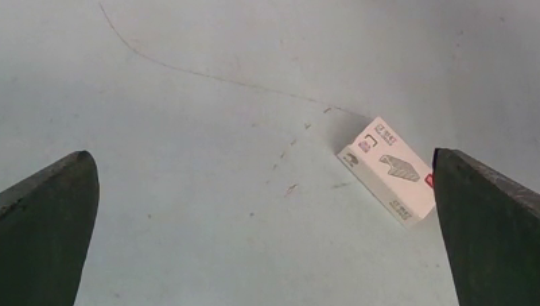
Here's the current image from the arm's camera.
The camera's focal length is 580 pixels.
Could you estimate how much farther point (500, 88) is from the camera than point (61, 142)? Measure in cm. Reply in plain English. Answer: The depth of point (500, 88) minus the depth of point (61, 142) comes out to 14.9 centimetres.
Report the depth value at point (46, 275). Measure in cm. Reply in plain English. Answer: The estimated depth of point (46, 275) from the camera is 11.8 centimetres.
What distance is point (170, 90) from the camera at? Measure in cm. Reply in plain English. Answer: The camera depth at point (170, 90) is 29.8 centimetres.
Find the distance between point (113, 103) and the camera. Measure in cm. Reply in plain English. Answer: The camera sees point (113, 103) at a depth of 28.1 centimetres.
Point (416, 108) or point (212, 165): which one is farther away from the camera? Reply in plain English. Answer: Between point (212, 165) and point (416, 108), the one that lies farther from the camera is point (416, 108).
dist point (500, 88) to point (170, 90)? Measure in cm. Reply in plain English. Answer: Measured point to point, point (500, 88) and point (170, 90) are 24.4 centimetres apart.
